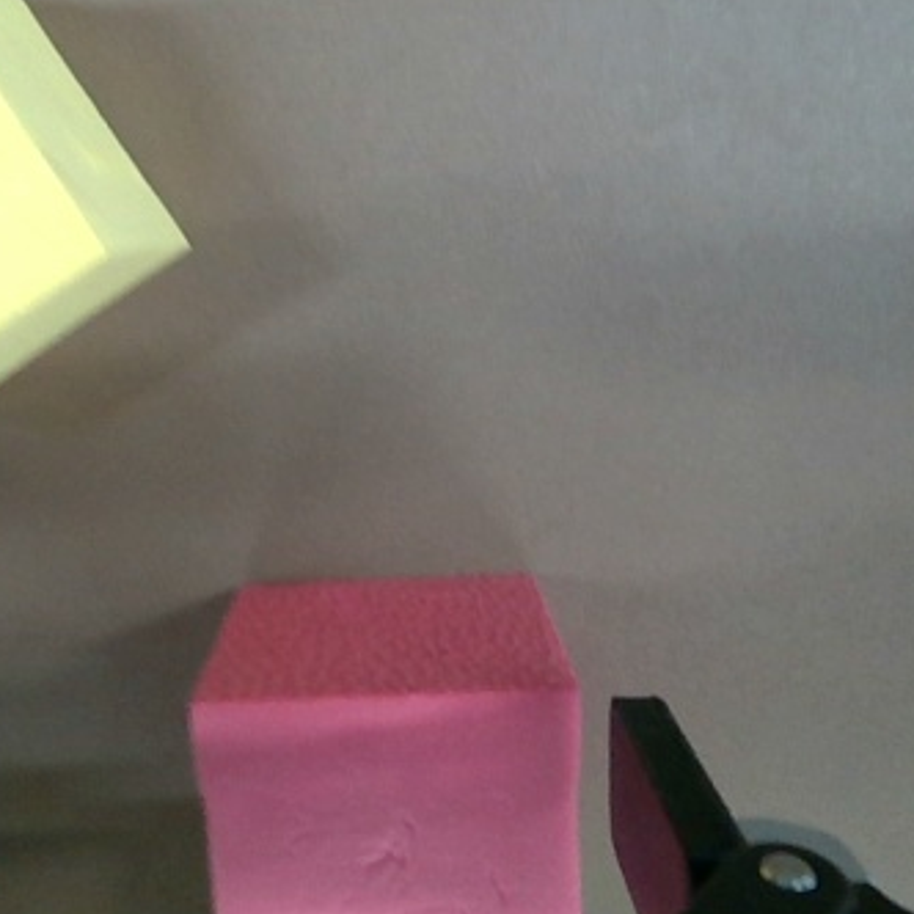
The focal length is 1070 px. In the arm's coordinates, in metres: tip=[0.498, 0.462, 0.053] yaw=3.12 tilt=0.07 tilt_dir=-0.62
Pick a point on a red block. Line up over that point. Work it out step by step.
Red block: pixel (381, 785)
Going straight down, the gripper lands at: (297, 719)
Gap right in the image ≈ 0.013 m
Gap up in the image ≈ -0.008 m
Image right, in the arm's axes = (cos(yaw), sin(yaw)) = (cos(3.12), sin(3.12)) = (-1.000, 0.022)
Image up, in the arm's axes = (-sin(yaw), cos(yaw)) = (-0.022, -1.000)
Move = gap right * image right + gap up * image up = 0.013 * (-1.000, 0.022) + (-0.008) * (-0.022, -1.000) = (-0.013, 0.008) m
New position = tip + move = (0.498, 0.462) + (-0.013, 0.008) = (0.485, 0.470) m
Distance to move = sqrt((-0.013)^2 + 0.008^2) = 0.015 m
Lined up already (within 0.02 m)? 0.015 < 0.02, so yes
